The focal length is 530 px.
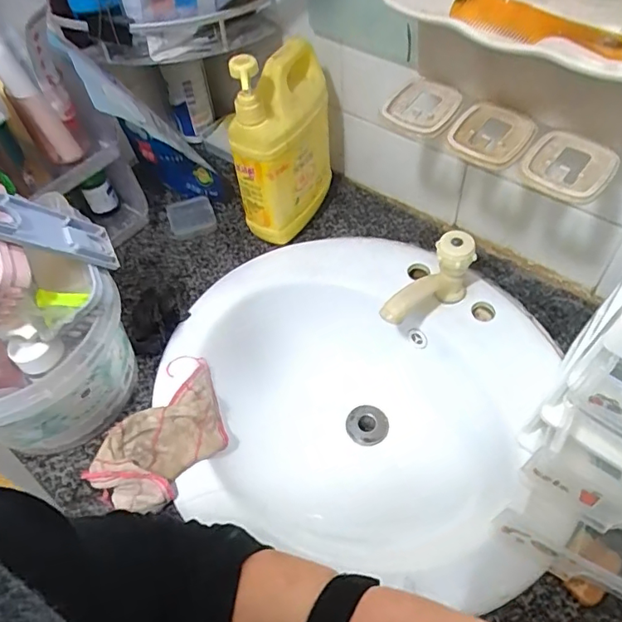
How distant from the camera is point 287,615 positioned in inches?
11.17

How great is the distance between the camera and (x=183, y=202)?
0.83 meters

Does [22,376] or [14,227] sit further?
[22,376]

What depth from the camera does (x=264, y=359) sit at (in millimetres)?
703

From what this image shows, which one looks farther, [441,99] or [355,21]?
[355,21]

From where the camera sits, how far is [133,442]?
22.50 inches

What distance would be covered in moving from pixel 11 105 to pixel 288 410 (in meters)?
0.52

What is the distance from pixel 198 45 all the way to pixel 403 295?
43.6 cm

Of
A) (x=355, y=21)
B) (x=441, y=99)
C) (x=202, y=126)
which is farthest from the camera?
(x=202, y=126)

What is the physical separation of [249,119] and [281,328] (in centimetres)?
26.2

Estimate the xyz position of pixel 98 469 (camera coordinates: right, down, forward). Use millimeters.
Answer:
(-221, 165, 553)

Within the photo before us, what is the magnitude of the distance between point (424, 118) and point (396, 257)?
24.1 cm

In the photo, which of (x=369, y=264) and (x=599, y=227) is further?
(x=369, y=264)

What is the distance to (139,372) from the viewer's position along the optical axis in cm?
65.6

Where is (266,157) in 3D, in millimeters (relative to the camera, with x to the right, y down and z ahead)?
(-52, -182, 627)

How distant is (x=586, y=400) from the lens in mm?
415

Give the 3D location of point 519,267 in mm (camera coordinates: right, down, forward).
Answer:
(278, -58, 707)

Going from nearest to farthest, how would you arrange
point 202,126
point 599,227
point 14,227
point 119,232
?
1. point 14,227
2. point 599,227
3. point 119,232
4. point 202,126

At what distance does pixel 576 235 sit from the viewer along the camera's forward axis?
638 millimetres

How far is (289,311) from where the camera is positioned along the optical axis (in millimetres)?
705

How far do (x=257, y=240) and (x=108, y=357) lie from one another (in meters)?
0.29

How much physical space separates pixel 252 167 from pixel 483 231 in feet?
1.07

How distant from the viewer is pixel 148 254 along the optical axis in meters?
0.78
